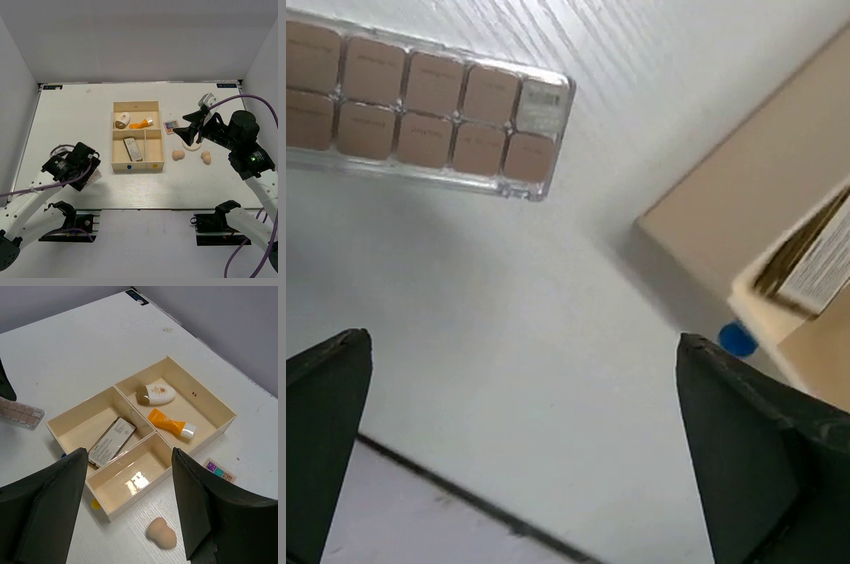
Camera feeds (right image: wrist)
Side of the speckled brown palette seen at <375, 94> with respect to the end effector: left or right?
left

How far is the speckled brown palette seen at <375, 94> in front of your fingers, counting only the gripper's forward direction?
9 centimeters

